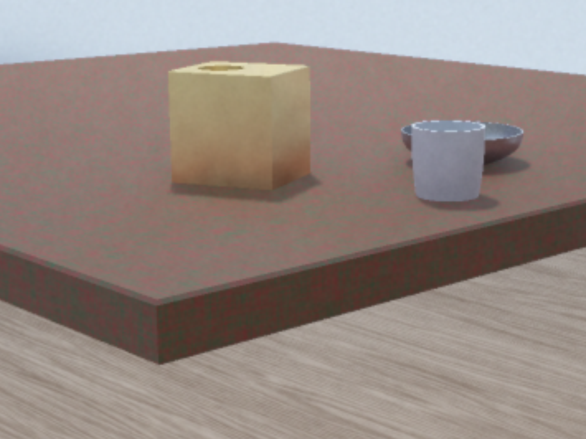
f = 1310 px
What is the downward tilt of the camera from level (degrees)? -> About 13°.
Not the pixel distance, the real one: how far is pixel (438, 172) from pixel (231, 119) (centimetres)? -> About 13.2 centimetres.
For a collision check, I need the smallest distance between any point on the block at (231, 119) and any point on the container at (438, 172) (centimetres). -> About 8.1 centimetres.
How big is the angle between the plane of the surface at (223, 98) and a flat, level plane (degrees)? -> About 90°.
